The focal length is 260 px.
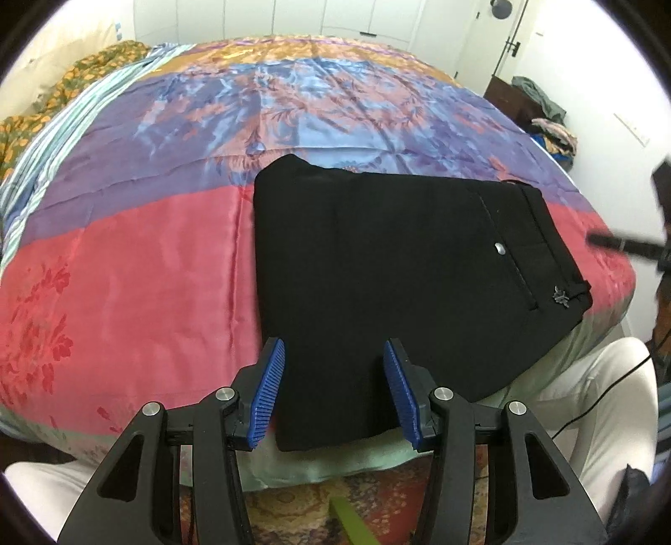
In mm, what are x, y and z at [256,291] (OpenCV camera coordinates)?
(-58, 12, 193)

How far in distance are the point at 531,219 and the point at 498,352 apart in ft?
0.60

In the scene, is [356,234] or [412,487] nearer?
[356,234]

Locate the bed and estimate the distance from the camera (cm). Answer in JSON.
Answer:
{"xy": [125, 268], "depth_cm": 18.5}

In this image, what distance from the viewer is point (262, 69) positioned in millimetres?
498

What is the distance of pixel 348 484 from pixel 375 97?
85.4cm

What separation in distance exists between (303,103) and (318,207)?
12.31 inches

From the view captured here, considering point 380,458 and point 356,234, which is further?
point 356,234

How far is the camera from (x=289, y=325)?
0.523 feet

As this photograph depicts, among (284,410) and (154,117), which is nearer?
(284,410)

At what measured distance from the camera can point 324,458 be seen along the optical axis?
139mm

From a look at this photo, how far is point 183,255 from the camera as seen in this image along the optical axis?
0.663 ft

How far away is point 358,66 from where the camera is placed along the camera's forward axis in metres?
0.58

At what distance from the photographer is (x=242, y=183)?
266 millimetres

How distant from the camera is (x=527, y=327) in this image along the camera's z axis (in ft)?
0.55

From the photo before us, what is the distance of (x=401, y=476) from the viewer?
1.564 ft

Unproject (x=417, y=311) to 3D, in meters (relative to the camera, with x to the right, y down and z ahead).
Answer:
(0.058, 0.024, 0.171)

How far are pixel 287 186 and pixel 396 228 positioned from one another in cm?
10.5
